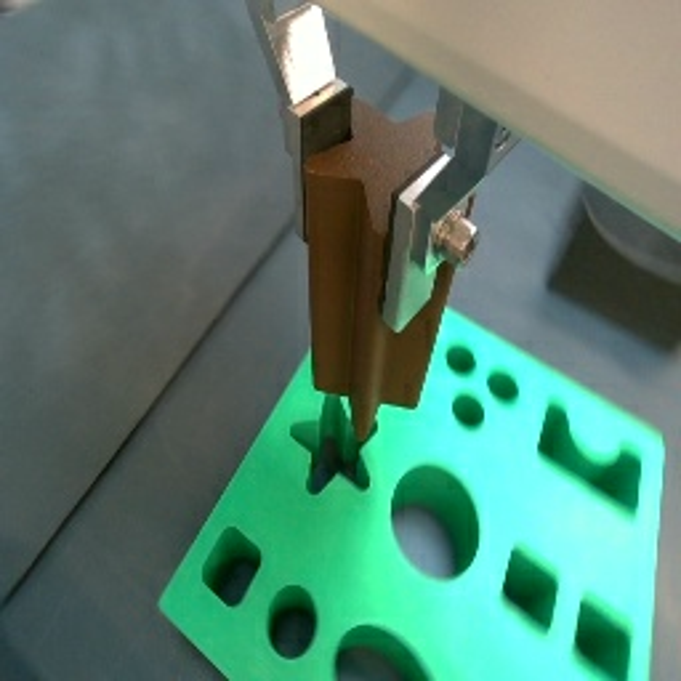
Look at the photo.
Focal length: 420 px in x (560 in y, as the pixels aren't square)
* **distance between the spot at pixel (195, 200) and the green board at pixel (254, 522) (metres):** 0.21
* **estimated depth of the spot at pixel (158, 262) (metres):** 0.32
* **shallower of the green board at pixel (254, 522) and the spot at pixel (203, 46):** green board at pixel (254, 522)
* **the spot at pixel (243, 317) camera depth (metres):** 0.37
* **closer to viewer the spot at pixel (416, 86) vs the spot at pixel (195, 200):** spot at pixel (195, 200)
